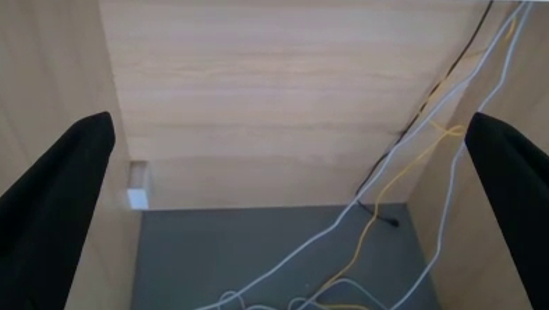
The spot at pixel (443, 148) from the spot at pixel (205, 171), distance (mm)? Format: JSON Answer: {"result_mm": 587}
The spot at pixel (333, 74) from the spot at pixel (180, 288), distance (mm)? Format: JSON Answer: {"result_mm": 636}
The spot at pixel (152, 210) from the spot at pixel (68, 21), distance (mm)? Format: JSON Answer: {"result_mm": 729}
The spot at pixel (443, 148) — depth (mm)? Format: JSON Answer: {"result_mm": 1138}
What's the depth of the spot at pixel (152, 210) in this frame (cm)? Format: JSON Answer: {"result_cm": 126.6}
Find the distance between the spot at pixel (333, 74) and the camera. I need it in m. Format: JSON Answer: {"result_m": 0.972}
